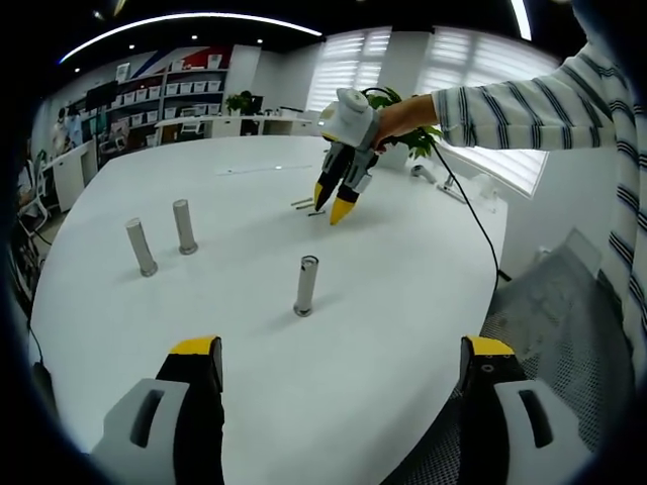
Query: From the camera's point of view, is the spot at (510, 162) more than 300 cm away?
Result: no
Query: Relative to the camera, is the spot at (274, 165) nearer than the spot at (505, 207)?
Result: yes
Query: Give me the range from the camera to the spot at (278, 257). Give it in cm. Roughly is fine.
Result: From the lens, the spot at (278, 257) is about 26 cm away.
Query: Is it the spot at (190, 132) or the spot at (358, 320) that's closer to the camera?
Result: Between the spot at (190, 132) and the spot at (358, 320), the one closer to the camera is the spot at (358, 320).
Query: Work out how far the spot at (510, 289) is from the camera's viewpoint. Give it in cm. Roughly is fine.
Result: Looking through the camera, the spot at (510, 289) is about 27 cm away.
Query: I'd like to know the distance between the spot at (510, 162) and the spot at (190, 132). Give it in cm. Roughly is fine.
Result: The estimated distance from the spot at (190, 132) to the spot at (510, 162) is 522 cm.
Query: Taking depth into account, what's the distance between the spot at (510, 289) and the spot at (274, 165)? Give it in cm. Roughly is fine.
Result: The Euclidean distance from the spot at (510, 289) to the spot at (274, 165) measures 63 cm.
